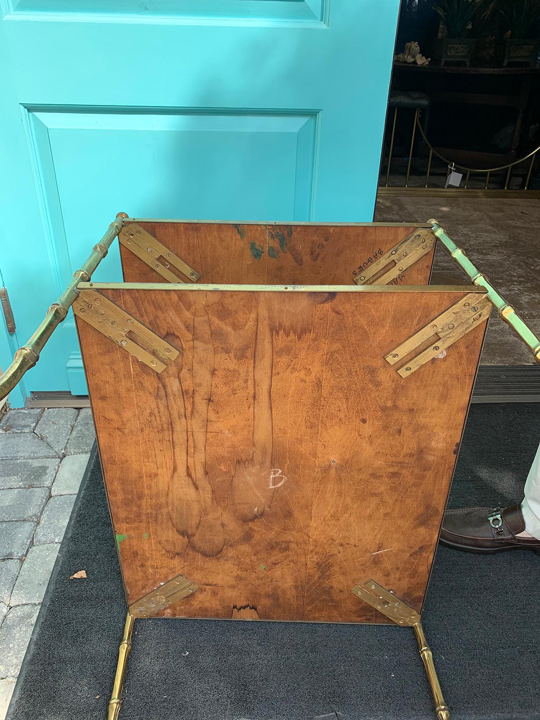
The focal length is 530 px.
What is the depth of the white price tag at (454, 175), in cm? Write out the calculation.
Edges: (454, 164), (449, 187)
True span ≈ 24.0 cm
Span in pixels = √((454 - 449)² + (187 - 164)²) = 24 px
Distance from the camera = focal length × true span / span in pixels = 530 × 24.0 / 24 = 530.0 cm
